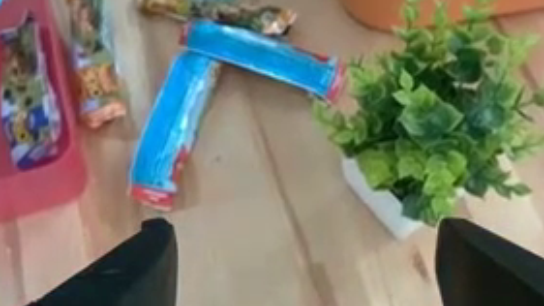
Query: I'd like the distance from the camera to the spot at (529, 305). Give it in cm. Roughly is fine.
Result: About 8 centimeters
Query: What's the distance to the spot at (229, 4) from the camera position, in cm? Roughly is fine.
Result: About 50 centimeters
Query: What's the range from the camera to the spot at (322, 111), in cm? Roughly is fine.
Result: About 38 centimeters
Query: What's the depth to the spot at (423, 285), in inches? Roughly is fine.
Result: About 16 inches
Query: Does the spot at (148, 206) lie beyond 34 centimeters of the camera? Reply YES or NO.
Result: YES
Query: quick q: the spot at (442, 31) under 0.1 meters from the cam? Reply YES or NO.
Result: NO
